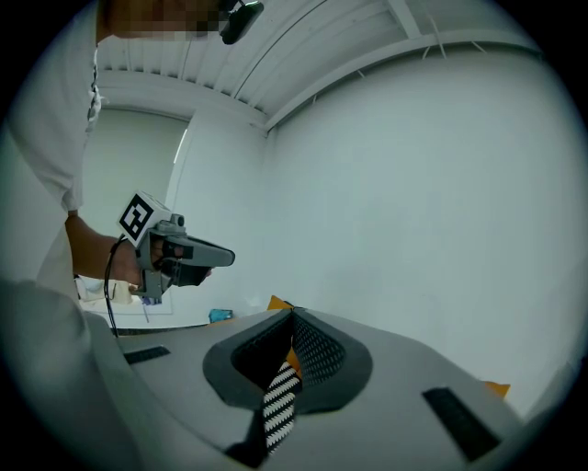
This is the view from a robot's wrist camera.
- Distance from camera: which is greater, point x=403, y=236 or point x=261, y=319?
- Point x=403, y=236
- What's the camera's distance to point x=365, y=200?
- Roughly 79.7 centimetres
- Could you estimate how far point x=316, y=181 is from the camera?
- Roughly 112.0 centimetres
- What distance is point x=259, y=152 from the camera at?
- Roughly 176.8 centimetres
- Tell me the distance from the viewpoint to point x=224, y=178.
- Roughly 148.6 centimetres
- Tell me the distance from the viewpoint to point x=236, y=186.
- Roughly 158.7 centimetres
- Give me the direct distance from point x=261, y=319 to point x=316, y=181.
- Roughly 117.7 centimetres
